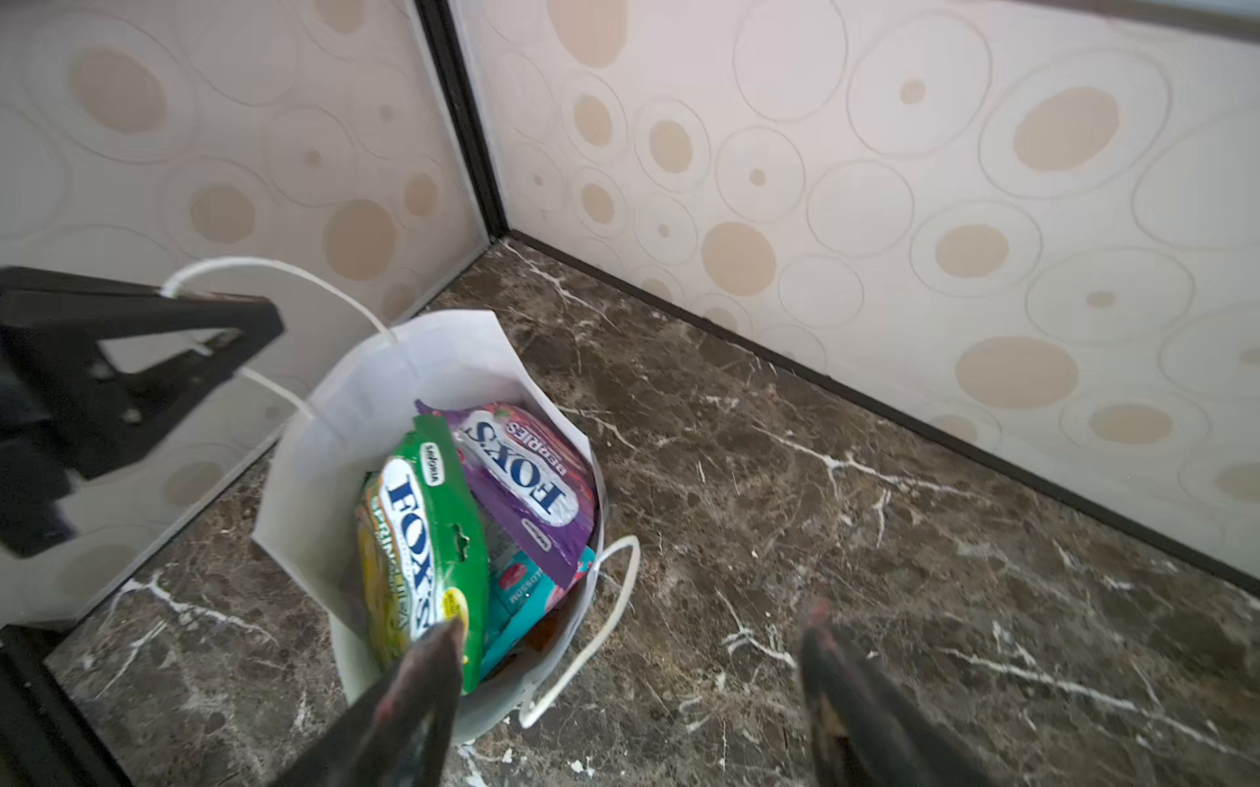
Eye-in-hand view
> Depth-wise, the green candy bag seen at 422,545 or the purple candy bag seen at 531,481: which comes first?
The green candy bag
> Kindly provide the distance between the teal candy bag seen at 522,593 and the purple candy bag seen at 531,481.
6.1 centimeters
